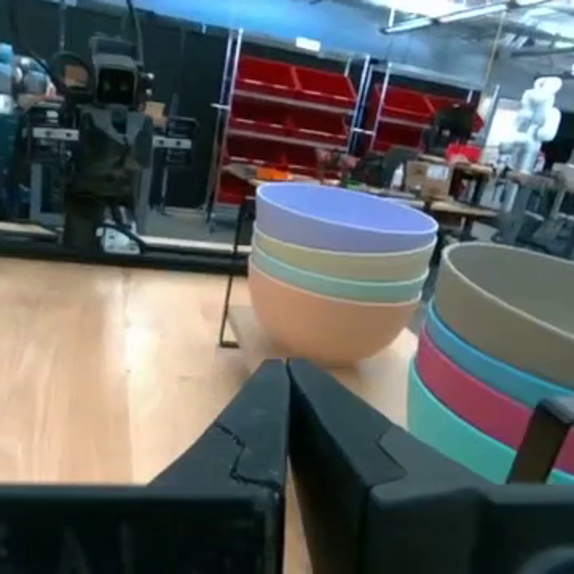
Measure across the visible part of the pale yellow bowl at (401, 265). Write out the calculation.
True span ≈ 12.5 cm
Edges: (263, 251), (428, 263)
Apparent span = √((428 - 263)² + (263 - 251)²) = 165 px
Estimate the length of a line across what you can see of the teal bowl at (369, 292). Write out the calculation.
True span ≈ 12.5 cm
Edges: (257, 267), (420, 288)
Apparent span = √((420 - 257)² + (288 - 267)²) = 164 px
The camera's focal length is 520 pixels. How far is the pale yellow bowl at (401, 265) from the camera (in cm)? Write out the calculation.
Distance from the camera = focal length · true span / apparent span = 520 · 12.5 / 165 = 39.4 cm
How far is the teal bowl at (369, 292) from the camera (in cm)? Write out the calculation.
Distance from the camera = focal length · true span / apparent span = 520 · 12.5 / 164 = 39.6 cm
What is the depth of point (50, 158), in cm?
56.3
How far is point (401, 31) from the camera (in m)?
4.985
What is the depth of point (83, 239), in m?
0.732
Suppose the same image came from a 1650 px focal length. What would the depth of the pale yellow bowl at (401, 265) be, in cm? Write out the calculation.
Distance from the camera = focal length · true span / apparent span = 1650 · 12.5 / 165 = 125.0 cm
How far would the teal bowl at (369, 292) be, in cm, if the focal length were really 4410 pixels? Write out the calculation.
Distance from the camera = focal length · true span / apparent span = 4410 · 12.5 / 164 = 336.1 cm
